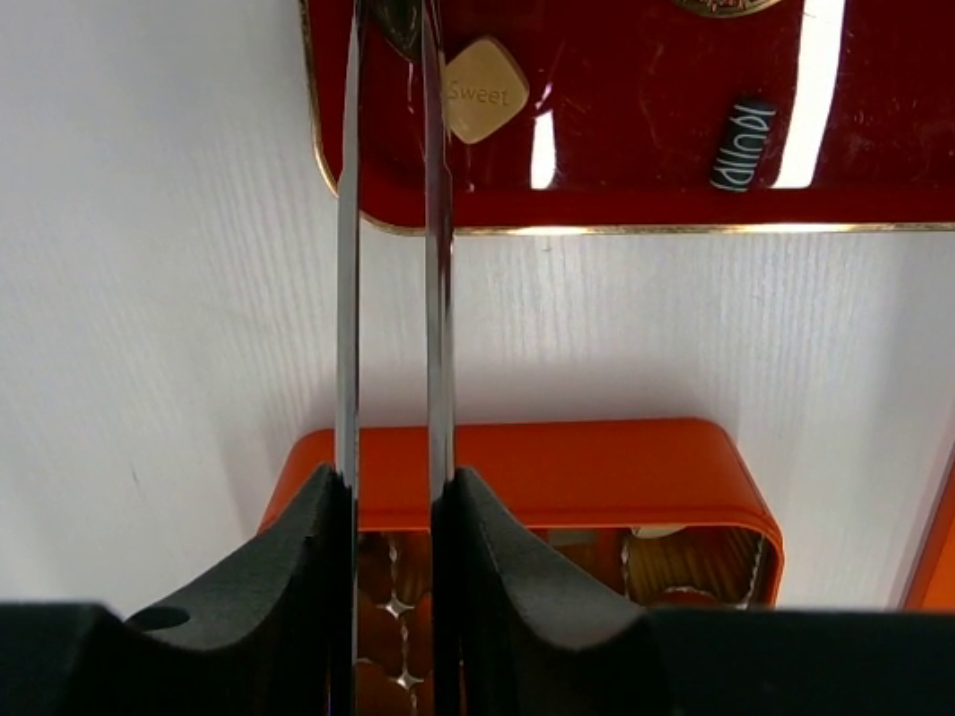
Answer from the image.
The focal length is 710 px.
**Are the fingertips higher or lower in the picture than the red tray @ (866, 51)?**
lower

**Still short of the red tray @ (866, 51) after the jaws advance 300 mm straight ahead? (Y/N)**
N

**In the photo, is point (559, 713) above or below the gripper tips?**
below

